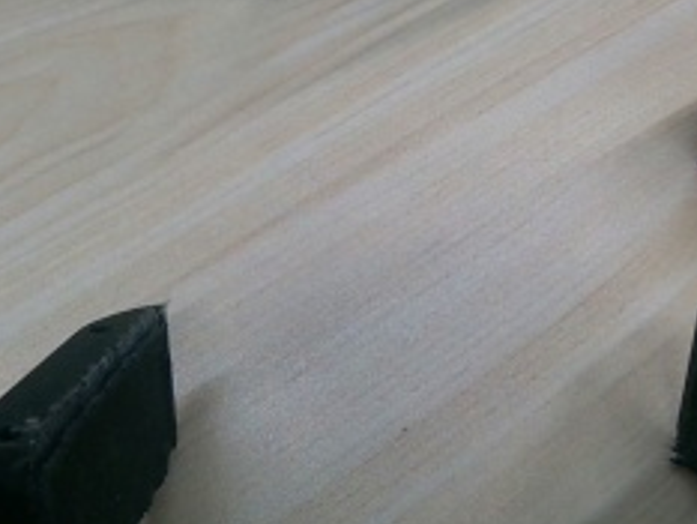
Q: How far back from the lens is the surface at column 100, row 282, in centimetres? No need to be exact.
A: 12 centimetres
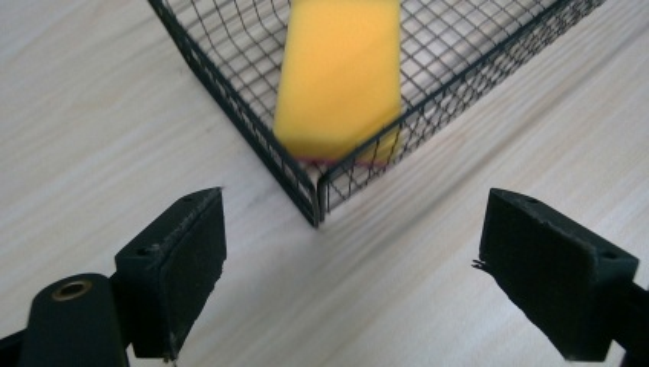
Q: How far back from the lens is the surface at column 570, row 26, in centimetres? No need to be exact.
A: 23 centimetres
